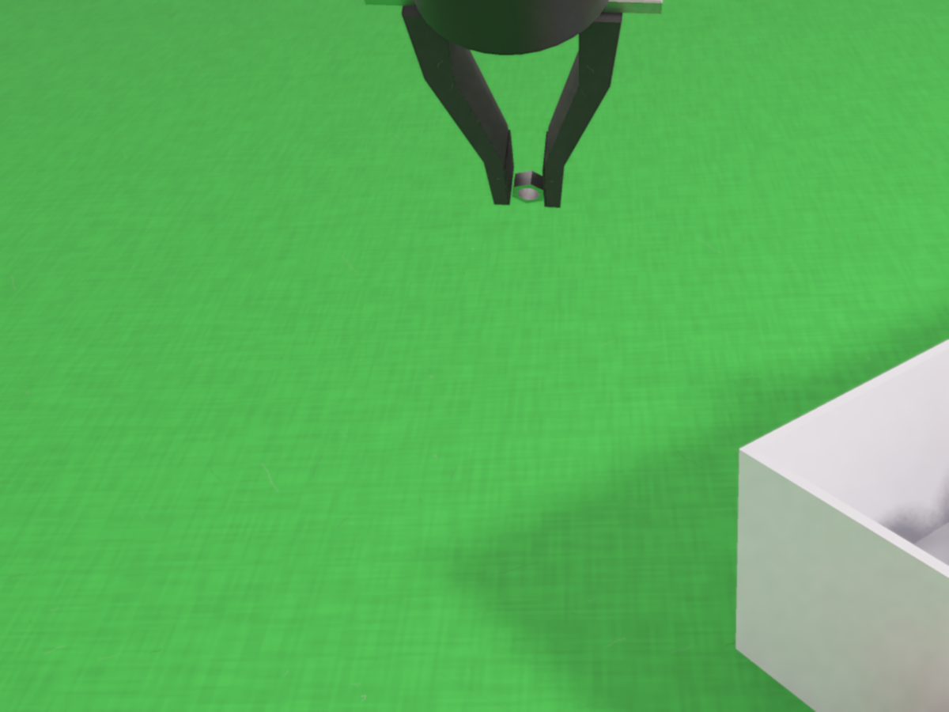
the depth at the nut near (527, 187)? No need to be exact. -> 49cm
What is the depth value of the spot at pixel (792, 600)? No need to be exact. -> 54cm
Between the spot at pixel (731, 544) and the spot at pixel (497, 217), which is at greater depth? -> The spot at pixel (497, 217)
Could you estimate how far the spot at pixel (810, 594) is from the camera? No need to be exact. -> 53cm
